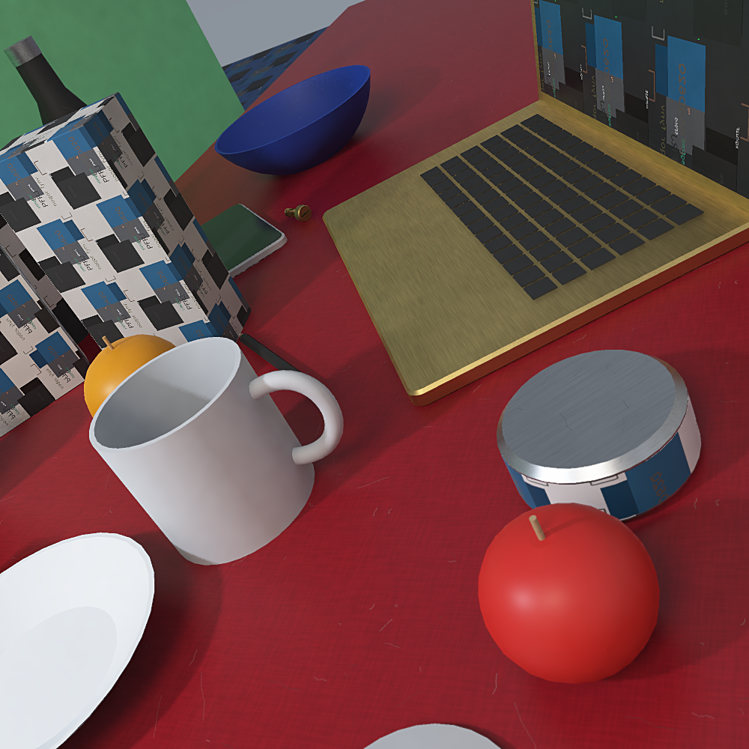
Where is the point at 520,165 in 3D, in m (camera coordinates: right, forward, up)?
(0.112, 0.659, 0.159)

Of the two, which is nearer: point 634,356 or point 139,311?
point 634,356

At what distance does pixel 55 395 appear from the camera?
0.716m

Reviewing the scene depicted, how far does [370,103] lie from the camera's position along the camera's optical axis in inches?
39.47

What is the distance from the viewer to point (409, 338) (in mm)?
532

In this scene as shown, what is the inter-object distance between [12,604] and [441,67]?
0.755 metres

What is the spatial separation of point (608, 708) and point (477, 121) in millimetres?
618

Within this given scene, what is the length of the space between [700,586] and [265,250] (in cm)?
52.5

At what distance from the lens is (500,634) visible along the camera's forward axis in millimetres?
300

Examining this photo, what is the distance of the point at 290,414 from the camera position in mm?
546

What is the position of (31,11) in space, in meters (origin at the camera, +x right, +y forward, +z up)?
(-0.527, 1.324, 0.557)

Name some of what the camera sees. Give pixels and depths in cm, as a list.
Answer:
- box (116,230): 59.3 cm
- phone (242,238): 80.8 cm

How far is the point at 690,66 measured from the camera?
0.501 m

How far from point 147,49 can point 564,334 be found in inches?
50.75

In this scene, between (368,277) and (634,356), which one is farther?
(368,277)

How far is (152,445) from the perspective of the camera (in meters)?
0.412

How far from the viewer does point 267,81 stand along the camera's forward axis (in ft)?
15.351

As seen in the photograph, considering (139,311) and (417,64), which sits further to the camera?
(417,64)
